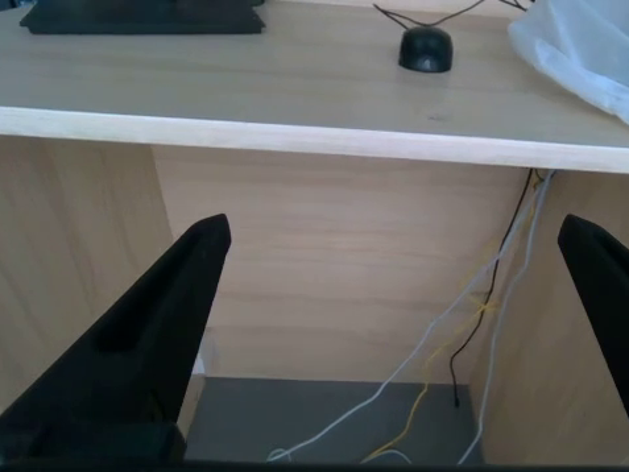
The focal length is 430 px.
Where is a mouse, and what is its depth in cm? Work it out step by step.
Location: (426, 52)
Edge pixels: (400, 49), (452, 49)
Span in pixels = 452 - 400 = 52 px
Actual span ≈ 5.0 cm
Depth = focal length * actual span / span in pixels = 430 * 5.0 / 52 = 41.3 cm
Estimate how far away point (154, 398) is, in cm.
8.4
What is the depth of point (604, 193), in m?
0.65
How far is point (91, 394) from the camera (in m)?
0.07
